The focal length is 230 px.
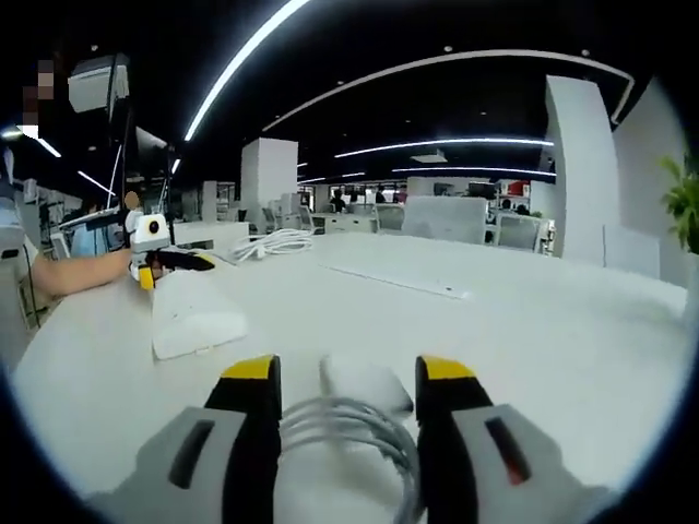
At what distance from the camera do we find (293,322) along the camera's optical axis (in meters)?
0.241

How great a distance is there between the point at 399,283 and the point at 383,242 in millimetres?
427

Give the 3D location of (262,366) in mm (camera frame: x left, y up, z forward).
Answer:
(40, -50, 95)

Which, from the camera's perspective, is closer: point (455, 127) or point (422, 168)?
point (455, 127)

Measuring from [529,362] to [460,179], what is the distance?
5608 mm

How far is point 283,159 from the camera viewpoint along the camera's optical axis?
4.750 metres

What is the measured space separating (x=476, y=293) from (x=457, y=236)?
83.4 centimetres

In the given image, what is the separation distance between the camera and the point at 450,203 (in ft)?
3.533

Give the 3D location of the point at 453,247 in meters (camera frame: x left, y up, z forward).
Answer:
(-0.344, 0.042, 0.701)

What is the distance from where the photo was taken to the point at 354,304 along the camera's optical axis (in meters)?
0.291

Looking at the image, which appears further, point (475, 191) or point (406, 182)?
point (406, 182)

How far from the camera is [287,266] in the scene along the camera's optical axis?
1.540 feet

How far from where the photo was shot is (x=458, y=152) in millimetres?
4543

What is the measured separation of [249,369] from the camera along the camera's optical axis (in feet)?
0.297

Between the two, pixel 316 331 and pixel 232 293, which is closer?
pixel 316 331

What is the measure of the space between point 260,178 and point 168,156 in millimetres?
3424

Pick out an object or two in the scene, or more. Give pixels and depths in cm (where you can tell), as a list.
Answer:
- desk (524, 329): 19.6 cm
- white charger (367, 384)

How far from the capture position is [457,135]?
153.96 inches
